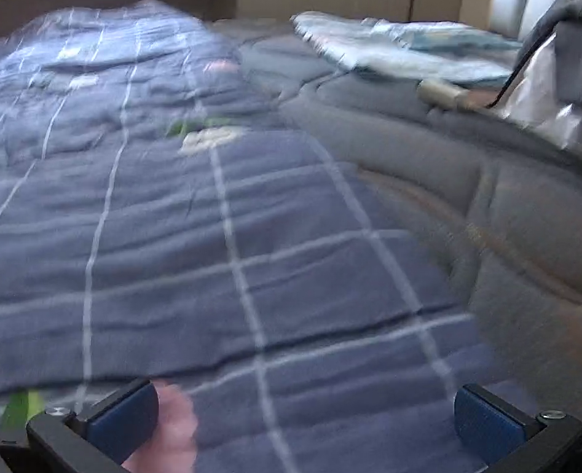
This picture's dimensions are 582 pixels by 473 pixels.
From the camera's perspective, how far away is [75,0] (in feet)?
4.689

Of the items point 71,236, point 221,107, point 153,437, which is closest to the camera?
point 153,437

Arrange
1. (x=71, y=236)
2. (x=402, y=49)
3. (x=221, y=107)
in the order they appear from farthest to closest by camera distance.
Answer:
(x=402, y=49) > (x=221, y=107) > (x=71, y=236)

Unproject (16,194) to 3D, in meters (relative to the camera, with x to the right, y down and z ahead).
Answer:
(-0.174, -0.030, 0.254)

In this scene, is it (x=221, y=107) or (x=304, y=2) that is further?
(x=304, y=2)

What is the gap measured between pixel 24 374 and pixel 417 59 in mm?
785

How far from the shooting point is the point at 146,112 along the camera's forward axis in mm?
375

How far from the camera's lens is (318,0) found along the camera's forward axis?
64.12 inches

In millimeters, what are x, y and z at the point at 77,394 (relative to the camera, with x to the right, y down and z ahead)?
(-75, 53, 140)

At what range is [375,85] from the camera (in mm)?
621

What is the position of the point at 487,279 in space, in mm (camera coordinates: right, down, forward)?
(120, 25, 262)

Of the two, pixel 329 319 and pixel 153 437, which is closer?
pixel 153 437

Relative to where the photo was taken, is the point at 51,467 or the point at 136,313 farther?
the point at 136,313

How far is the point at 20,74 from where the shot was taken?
0.537 m

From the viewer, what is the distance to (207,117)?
0.367m

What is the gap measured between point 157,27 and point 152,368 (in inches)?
30.02

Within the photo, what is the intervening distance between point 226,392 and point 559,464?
112 millimetres

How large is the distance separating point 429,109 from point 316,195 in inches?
15.11

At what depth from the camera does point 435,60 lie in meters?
0.781

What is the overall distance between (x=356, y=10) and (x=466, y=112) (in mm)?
1370

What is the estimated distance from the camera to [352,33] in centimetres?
90.9

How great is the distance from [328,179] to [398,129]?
9.23 inches

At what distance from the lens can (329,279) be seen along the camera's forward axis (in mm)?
200
